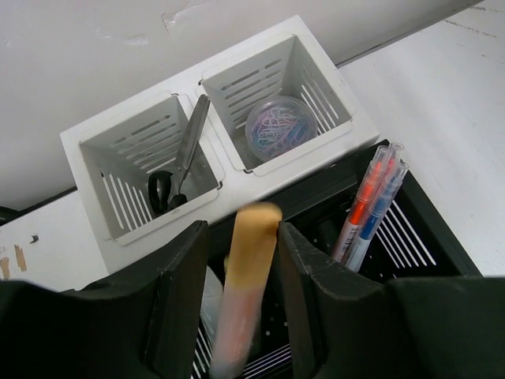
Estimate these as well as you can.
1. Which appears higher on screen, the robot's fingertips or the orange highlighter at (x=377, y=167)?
the orange highlighter at (x=377, y=167)
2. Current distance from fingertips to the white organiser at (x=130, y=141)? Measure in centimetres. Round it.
13
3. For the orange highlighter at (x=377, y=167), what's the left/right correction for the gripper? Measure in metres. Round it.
right: 0.07
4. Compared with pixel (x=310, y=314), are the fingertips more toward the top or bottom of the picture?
top
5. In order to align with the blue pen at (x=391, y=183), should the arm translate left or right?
right
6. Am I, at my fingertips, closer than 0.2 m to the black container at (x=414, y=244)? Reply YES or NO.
YES
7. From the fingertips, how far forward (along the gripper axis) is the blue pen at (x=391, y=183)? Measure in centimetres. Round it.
3
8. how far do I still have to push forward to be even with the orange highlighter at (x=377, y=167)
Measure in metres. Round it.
0.04
